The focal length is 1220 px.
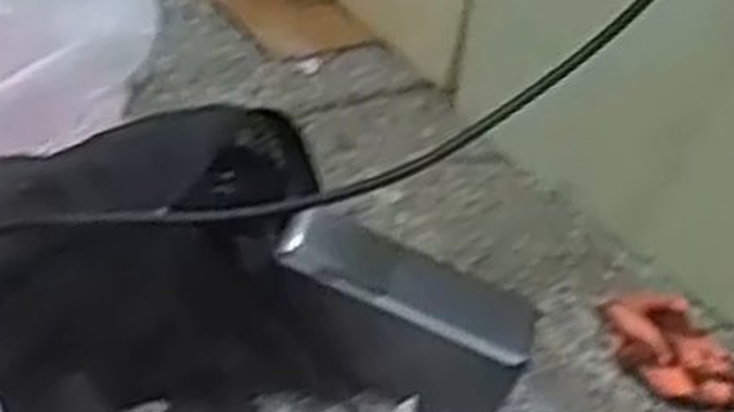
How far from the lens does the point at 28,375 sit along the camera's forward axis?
0.530 metres

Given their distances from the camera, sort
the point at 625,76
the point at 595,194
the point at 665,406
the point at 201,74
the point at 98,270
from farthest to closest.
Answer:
the point at 201,74, the point at 595,194, the point at 625,76, the point at 665,406, the point at 98,270

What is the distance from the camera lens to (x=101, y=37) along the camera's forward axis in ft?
2.282

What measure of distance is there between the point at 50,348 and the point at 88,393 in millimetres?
27

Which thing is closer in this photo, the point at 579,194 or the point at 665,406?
the point at 665,406

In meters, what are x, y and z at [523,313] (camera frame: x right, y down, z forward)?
(0.076, 0.053, 0.599)

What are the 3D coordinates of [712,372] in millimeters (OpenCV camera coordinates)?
(179, 86, 638)

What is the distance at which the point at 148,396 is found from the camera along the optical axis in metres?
0.600

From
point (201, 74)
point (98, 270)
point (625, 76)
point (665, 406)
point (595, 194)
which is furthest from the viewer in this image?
point (201, 74)

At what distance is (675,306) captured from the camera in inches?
25.65

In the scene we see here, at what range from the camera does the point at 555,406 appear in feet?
2.036

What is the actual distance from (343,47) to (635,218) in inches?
11.60

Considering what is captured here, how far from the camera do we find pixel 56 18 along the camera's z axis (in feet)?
2.265

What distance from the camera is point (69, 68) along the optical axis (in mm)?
680

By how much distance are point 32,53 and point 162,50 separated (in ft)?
0.657

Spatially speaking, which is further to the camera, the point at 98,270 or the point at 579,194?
the point at 579,194

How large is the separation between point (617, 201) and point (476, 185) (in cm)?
9.3

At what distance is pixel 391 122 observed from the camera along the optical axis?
2.773 ft

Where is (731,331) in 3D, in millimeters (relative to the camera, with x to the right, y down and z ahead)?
(203, 70, 687)

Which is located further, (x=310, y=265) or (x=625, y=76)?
(x=625, y=76)

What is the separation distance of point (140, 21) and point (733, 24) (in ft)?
1.084

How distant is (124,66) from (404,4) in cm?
28.5

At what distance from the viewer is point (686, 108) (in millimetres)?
659
